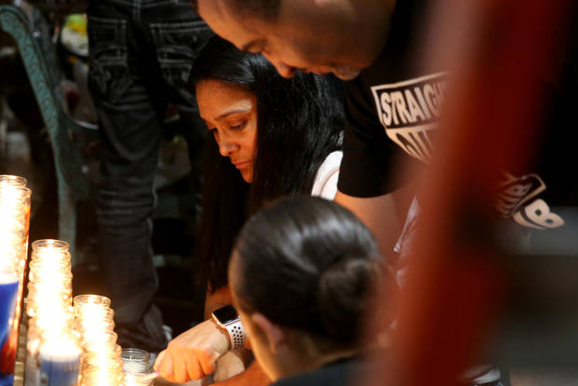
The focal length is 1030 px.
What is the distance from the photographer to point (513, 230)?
0.49 meters

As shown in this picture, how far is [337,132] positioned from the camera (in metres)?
2.60

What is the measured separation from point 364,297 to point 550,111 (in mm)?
416

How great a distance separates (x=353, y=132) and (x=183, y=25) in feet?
5.26

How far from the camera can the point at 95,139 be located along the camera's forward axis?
14.8 ft

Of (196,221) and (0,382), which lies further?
(196,221)

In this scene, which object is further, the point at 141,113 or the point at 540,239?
the point at 141,113

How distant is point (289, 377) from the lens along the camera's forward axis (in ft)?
4.50

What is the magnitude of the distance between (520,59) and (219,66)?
2.09m

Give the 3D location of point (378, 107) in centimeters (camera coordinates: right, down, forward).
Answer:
(16, -16, 191)

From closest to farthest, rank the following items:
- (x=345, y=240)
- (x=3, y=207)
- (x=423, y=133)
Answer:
(x=345, y=240)
(x=423, y=133)
(x=3, y=207)

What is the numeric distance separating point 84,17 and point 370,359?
12.9ft

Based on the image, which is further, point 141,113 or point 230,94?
point 141,113

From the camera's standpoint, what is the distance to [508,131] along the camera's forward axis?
45 centimetres

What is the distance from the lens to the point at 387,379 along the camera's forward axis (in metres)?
0.50

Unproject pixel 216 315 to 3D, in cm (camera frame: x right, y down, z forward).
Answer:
(-17, 30, 247)

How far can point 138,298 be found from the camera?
12.3ft

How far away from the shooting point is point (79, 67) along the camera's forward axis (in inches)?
196

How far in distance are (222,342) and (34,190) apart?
107 inches

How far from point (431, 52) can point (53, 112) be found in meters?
2.70

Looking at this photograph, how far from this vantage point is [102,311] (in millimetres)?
2241

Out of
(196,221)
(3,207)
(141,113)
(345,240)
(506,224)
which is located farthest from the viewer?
(196,221)

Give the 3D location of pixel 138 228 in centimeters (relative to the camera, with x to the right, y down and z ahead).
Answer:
(-55, 13, 379)
